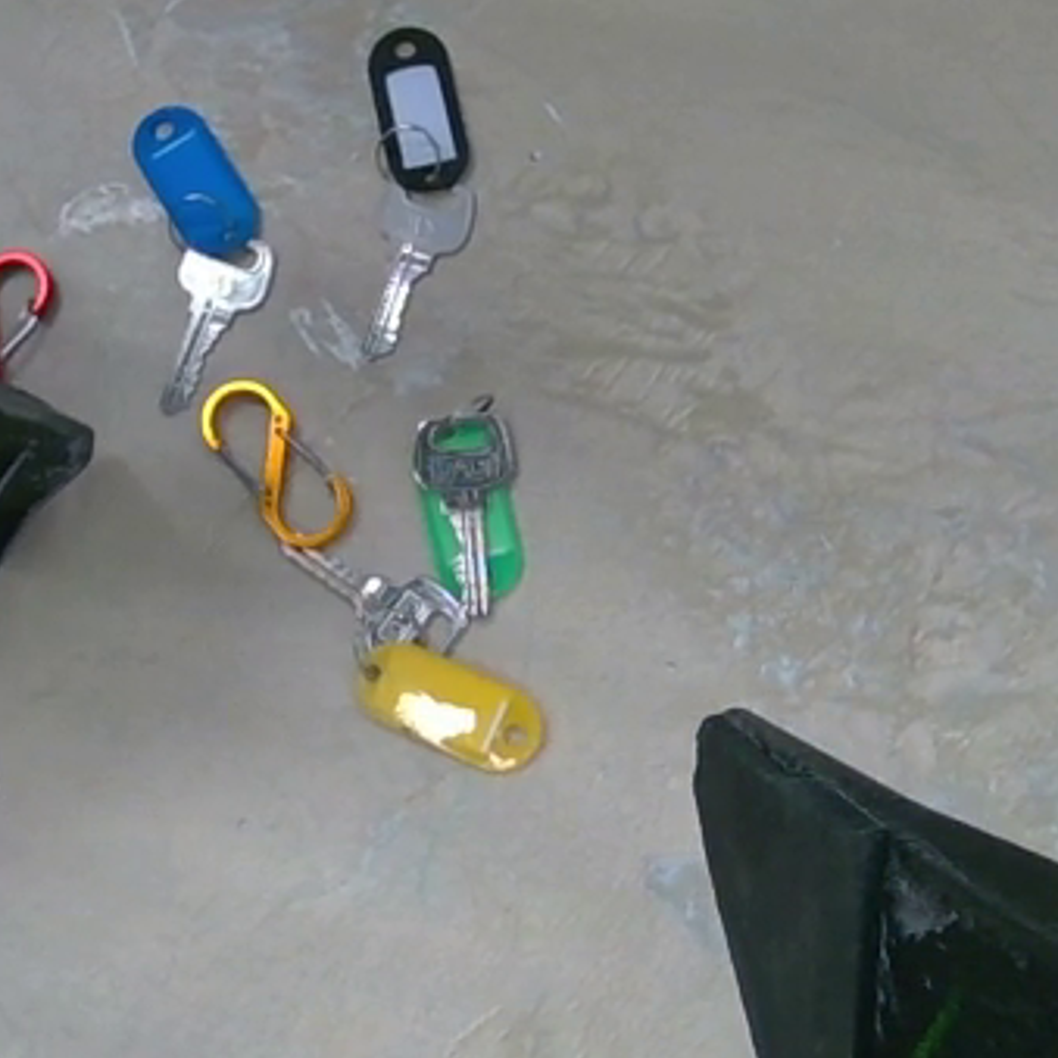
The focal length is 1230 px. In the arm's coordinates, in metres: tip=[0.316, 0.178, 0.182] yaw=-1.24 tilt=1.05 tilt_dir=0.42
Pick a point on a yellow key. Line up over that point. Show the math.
Yellow key: at (413, 691)
Where the gripper would land: (448, 767)
Error right in the picture ≈ -0.008 m
Error up in the picture ≈ 0.019 m
Picture right, in the arm's axes = (cos(yaw), sin(yaw)) = (cos(-1.24), sin(-1.24)) = (0.325, -0.946)
Picture up, in the arm's axes = (-sin(yaw), cos(yaw)) = (0.946, 0.325)
Move = error right · picture right + error up · picture up = -0.008 · (0.325, -0.946) + 0.019 · (0.946, 0.325) = (0.015, 0.014) m
Target = tip + move = (0.316, 0.178) + (0.015, 0.014) = (0.331, 0.192) m
Length of the move = √(0.015² + 0.014²) = 0.021 m
Lined up to begin with (within 0.02 m)? 0.021 ≥ 0.02, so no
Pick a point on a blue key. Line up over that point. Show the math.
Blue key: at (191, 176)
Where the gripper would land: (448, 767)
Error right in the picture ≈ -0.067 m
Error up in the picture ≈ 0.162 m
Picture right, in the arm's axes = (cos(yaw), sin(yaw)) = (cos(-1.24), sin(-1.24)) = (0.325, -0.946)
Picture up, in the arm's axes = (-sin(yaw), cos(yaw)) = (0.946, 0.325)
Move = error right · picture right + error up · picture up = -0.067 · (0.325, -0.946) + 0.162 · (0.946, 0.325) = (0.131, 0.116) m
Target = tip + move = (0.316, 0.178) + (0.131, 0.116) = (0.447, 0.294) m
Length of the move = √(0.131² + 0.116²) = 0.175 m
Lined up to begin with (within 0.02 m)? 0.175 ≥ 0.02, so no
